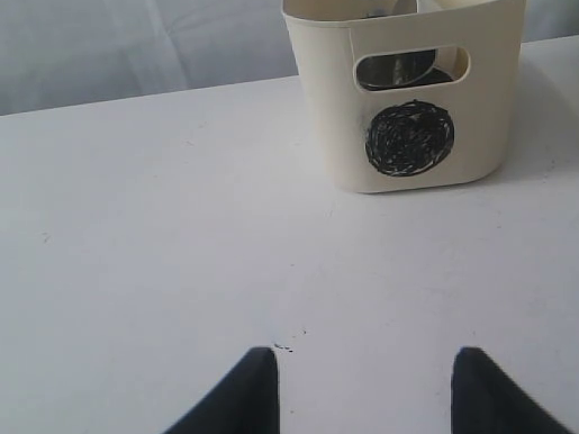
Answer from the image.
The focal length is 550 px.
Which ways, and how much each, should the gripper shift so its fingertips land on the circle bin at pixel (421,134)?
Travel 42 mm to the right, 5 mm up and 286 mm forward.

